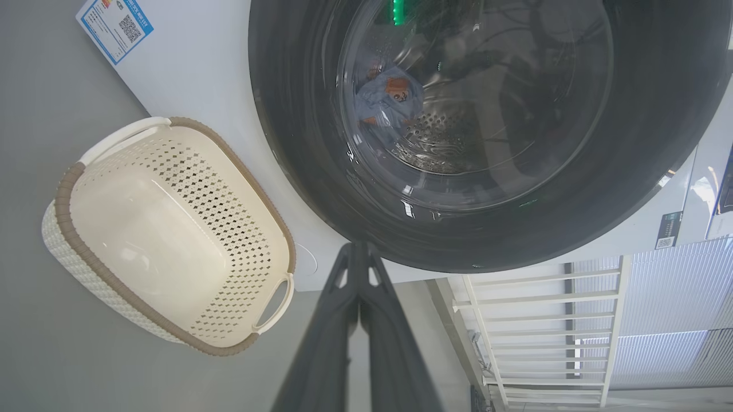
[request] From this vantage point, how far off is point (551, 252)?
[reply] Approximately 13.7 inches.
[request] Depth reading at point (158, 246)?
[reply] 15.8 inches from the camera.
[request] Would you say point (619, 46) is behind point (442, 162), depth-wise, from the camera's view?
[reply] no
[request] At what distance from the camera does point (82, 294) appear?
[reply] Roughly 12.1 inches from the viewpoint.
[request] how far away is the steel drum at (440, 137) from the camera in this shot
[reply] Depth: 16.3 inches.
